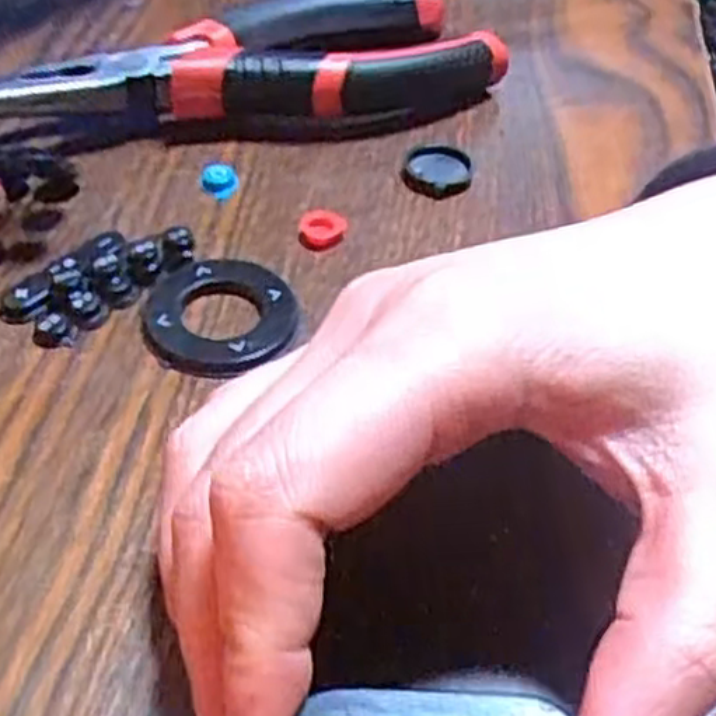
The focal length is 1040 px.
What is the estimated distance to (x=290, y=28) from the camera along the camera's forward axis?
0.298 m

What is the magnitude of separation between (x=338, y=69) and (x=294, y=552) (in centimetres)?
17.1

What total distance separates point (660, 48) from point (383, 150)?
11.3 centimetres

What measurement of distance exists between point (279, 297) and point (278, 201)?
37 mm

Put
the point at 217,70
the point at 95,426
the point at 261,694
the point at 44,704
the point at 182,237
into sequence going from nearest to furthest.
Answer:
1. the point at 261,694
2. the point at 44,704
3. the point at 95,426
4. the point at 182,237
5. the point at 217,70

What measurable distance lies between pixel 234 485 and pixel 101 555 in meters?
0.063

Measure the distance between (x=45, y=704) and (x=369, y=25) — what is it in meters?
0.214

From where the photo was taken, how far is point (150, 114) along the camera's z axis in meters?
0.274

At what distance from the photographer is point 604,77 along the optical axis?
31.4 centimetres

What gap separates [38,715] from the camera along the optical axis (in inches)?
6.64

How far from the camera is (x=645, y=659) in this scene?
139mm

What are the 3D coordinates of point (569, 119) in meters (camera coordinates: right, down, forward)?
(0.060, -0.068, 0.297)

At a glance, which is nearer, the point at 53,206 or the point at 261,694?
the point at 261,694

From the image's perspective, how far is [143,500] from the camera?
20.0cm

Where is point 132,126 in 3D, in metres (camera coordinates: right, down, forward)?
(-0.058, -0.060, 0.273)

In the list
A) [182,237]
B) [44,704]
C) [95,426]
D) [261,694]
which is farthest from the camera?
[182,237]

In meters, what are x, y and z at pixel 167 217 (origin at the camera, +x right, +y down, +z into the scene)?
(-0.047, -0.034, 0.258)

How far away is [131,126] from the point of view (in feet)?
0.895

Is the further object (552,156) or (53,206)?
(552,156)

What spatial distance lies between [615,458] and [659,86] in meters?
0.192

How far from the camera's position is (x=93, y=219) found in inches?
10.08

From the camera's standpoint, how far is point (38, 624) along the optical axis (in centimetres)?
18.0

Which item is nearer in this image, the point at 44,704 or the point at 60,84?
the point at 44,704
